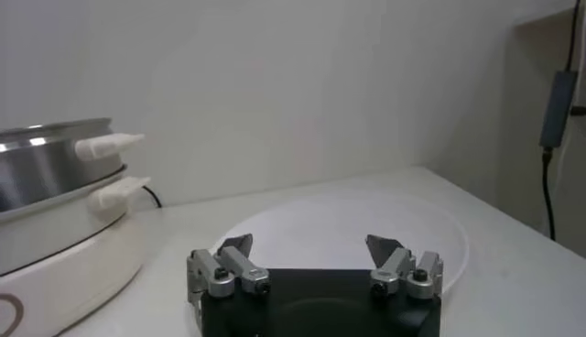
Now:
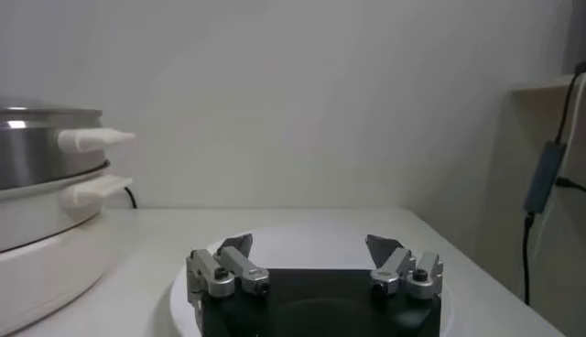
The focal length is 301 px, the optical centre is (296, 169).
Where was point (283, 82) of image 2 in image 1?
[277, 60]
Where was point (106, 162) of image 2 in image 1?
[124, 165]
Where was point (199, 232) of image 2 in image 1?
[222, 218]
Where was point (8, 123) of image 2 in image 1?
[30, 141]
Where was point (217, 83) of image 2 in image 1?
[214, 73]
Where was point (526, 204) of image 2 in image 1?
[542, 140]
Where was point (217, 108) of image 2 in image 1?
[218, 98]
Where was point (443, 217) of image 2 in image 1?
[459, 168]
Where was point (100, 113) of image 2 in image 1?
[109, 120]
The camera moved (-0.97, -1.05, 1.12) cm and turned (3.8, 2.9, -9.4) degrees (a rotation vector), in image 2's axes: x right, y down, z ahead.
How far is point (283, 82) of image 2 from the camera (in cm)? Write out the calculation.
Match in image 1: (277, 60)
Lens distortion: small
Without the rotation = (277, 60) rotated by (-3.8, -2.9, 9.4) degrees = (278, 79)
Parallax in x = 278 − 283 = -5 px, too small to triangulate
Depth ≈ 64.7 cm
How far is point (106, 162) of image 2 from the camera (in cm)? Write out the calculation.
Match in image 1: (124, 165)
Lens distortion: small
Without the rotation = (124, 165) rotated by (-3.8, -2.9, 9.4) degrees = (105, 155)
Parallax in y = 155 − 162 = -7 px, too small to triangulate
Depth ≈ 39.3 cm
